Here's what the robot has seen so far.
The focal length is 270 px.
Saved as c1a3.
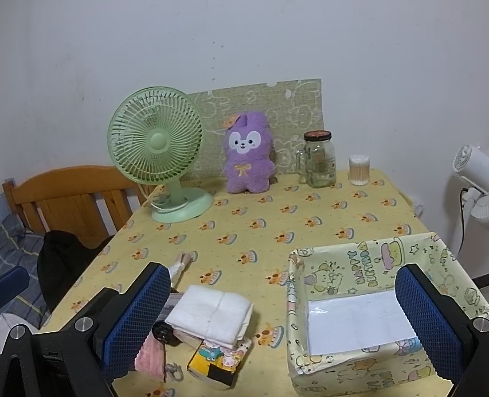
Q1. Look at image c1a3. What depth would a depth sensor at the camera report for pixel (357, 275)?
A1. roughly 12.5 inches

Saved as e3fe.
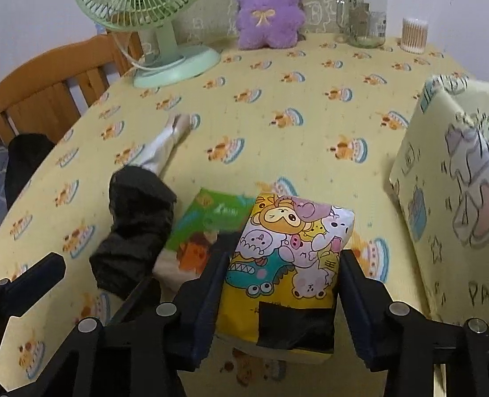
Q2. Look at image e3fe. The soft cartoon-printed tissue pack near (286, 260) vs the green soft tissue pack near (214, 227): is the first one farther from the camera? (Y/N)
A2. N

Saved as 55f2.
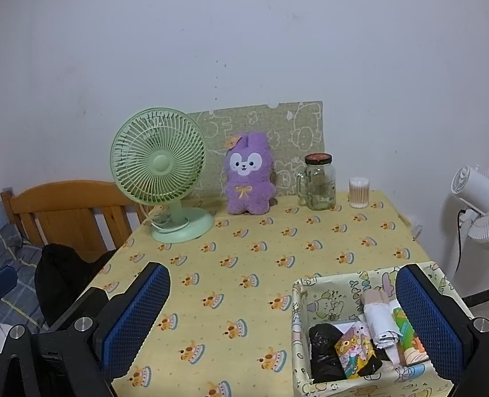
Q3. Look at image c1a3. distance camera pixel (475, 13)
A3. roughly 18.9 inches

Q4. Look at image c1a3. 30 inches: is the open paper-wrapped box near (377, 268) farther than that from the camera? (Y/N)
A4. N

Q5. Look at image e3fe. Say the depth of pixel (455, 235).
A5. roughly 3.7 inches

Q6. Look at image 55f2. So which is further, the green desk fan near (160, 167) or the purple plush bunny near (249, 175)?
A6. the purple plush bunny

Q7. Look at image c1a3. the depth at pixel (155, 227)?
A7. roughly 25.4 inches

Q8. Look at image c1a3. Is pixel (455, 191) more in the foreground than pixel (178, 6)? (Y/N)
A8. N

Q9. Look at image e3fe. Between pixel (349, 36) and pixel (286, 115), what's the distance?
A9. roughly 12.5 inches

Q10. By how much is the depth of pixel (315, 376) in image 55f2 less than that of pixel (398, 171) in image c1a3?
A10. 20.5 inches

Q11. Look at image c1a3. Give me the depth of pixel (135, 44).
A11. roughly 27.8 inches

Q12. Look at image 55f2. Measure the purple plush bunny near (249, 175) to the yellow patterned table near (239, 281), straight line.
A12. roughly 12.4 inches

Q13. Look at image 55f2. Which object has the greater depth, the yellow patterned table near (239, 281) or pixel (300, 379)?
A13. the yellow patterned table near (239, 281)

